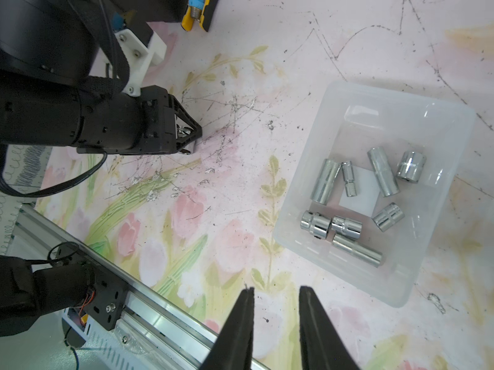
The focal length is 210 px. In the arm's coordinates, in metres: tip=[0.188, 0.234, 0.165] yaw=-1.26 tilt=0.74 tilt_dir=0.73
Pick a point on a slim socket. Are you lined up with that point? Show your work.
Slim socket: at (329, 171)
Going straight down, the gripper lands at: (322, 256)
Offset right in the picture ≈ 0.014 m
Offset up in the picture ≈ 0.087 m
Picture right, in the arm's axes = (cos(yaw), sin(yaw)) = (cos(-1.26), sin(-1.26)) = (0.306, -0.952)
Picture up, in the arm's axes = (-sin(yaw), cos(yaw)) = (0.952, 0.306)
Move = offset right · picture right + offset up · picture up = 0.014 · (0.306, -0.952) + 0.087 · (0.952, 0.306) = (0.087, 0.013) m
Goal = tip + move = (0.188, 0.234) + (0.087, 0.013) = (0.275, 0.247) m
Length of the move = √(0.087² + 0.013²) = 0.088 m
Lined up (within 0.02 m)? 0.088 ≥ 0.02, so no
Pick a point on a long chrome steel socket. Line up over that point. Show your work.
Long chrome steel socket: at (343, 243)
Going straight down, the gripper lands at: (322, 256)
Offset right in the picture ≈ 0.025 m
Offset up in the picture ≈ 0.015 m
Picture right, in the arm's axes = (cos(yaw), sin(yaw)) = (cos(-1.26), sin(-1.26)) = (0.306, -0.952)
Picture up, in the arm's axes = (-sin(yaw), cos(yaw)) = (0.952, 0.306)
Move = offset right · picture right + offset up · picture up = 0.025 · (0.306, -0.952) + 0.015 · (0.952, 0.306) = (0.022, -0.019) m
Goal = tip + move = (0.188, 0.234) + (0.022, -0.019) = (0.210, 0.215) m
Length of the move = √(0.022² + (-0.019)²) = 0.029 m
Already lined up (within 0.02 m)? 0.029 ≥ 0.02, so no
